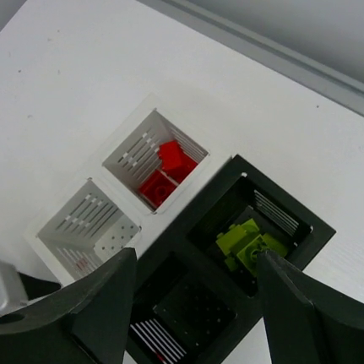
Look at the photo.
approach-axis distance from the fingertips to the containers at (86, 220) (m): 0.146
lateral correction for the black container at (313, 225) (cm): 9.4 to the right
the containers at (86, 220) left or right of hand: left
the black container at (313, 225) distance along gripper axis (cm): 8.3
